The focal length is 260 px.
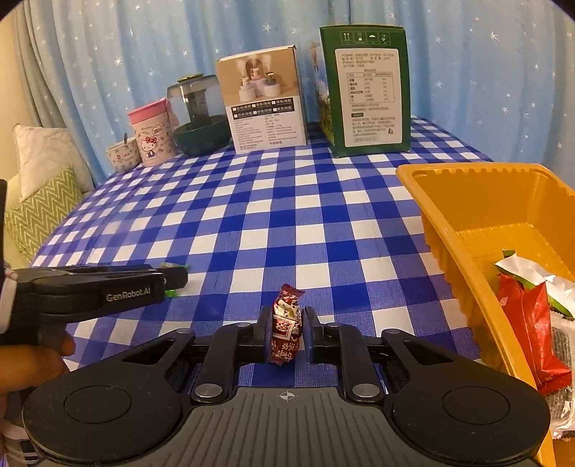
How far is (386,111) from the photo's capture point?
0.343m

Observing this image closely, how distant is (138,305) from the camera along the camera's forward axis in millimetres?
147

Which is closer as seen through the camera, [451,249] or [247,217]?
[451,249]

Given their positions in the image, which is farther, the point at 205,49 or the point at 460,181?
the point at 205,49

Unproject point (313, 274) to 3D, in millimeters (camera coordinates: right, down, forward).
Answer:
(23, 21, 225)

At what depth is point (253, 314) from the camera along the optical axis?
20.3 centimetres

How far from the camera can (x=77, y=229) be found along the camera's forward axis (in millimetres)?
367

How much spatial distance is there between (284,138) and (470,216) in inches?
13.43

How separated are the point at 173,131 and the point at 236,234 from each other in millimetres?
401

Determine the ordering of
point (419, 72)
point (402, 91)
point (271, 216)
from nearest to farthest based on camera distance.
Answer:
point (271, 216) < point (402, 91) < point (419, 72)

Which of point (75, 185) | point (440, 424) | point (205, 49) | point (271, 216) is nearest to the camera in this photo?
point (440, 424)

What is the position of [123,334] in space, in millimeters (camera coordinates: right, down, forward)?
(-145, 77, 200)

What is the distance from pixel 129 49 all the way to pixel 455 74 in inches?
40.51

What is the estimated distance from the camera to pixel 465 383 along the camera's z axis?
5.2cm

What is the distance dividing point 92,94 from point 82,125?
17.8 centimetres

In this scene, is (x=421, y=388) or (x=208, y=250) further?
(x=208, y=250)

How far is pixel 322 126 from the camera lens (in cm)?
43.8

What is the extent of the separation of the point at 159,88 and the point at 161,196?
618 mm

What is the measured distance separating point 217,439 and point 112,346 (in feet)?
0.695

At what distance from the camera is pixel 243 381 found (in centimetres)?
16.2

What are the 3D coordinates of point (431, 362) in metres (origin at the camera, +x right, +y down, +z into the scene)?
(0.045, 0.035, 0.070)

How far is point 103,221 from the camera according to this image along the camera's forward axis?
1.192ft

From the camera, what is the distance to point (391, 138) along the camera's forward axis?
0.370m
